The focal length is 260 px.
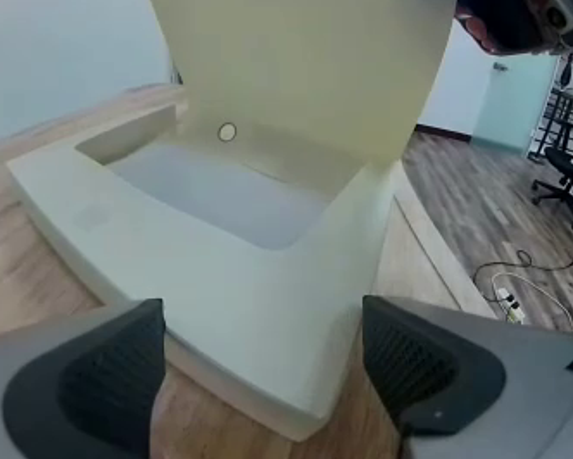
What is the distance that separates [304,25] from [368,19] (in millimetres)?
57

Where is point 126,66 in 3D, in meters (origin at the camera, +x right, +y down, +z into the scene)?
(-0.714, -0.697, 0.873)

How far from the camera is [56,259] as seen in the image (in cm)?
16.9

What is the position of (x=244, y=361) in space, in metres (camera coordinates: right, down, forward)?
(-0.014, 0.046, 0.087)

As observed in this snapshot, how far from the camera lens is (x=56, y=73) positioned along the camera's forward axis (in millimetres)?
579

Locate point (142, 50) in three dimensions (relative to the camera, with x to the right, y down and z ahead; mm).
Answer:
(-687, -819, 923)

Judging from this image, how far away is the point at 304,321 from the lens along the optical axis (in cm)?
10.1

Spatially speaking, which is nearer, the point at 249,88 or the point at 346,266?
the point at 346,266

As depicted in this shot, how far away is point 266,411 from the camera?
0.094m

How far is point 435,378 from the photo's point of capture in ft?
0.183

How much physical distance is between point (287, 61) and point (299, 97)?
1.67 inches

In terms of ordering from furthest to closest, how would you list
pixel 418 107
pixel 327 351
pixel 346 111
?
pixel 346 111, pixel 418 107, pixel 327 351

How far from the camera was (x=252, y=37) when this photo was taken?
0.205 metres

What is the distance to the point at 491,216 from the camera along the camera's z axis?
1.598m

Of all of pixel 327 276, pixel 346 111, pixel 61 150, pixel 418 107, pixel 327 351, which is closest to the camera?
pixel 327 351

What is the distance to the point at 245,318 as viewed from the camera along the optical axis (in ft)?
0.323

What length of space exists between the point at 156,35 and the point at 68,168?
1.343m

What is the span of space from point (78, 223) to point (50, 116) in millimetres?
945

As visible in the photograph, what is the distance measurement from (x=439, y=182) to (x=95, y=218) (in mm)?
2242

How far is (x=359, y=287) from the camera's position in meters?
0.113

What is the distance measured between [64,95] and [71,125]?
0.517 metres

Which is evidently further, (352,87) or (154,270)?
(352,87)

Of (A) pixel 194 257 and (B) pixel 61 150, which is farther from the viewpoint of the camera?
(B) pixel 61 150
